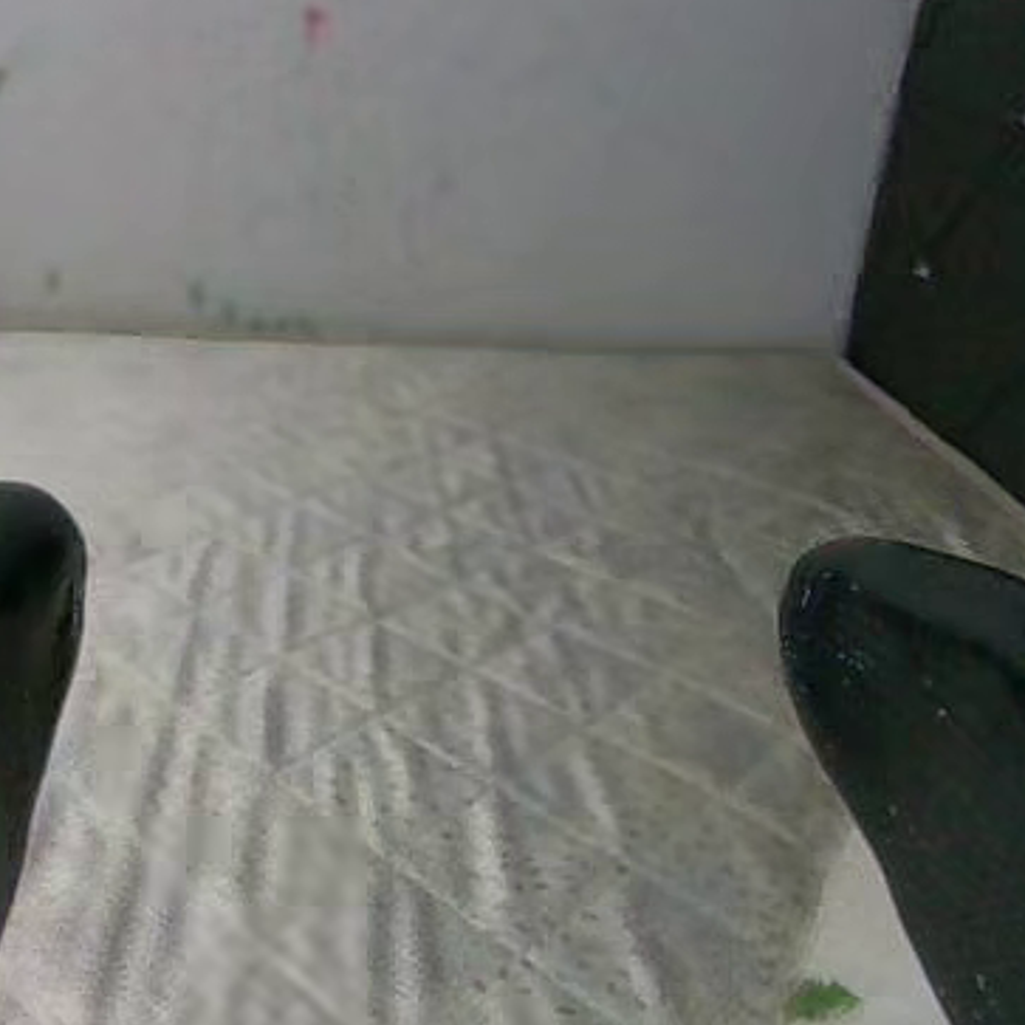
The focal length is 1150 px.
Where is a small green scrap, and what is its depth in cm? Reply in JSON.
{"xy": [823, 1000], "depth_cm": 47.0}
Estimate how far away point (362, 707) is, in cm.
80.1
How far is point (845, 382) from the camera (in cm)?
142.3
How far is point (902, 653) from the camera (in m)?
0.084
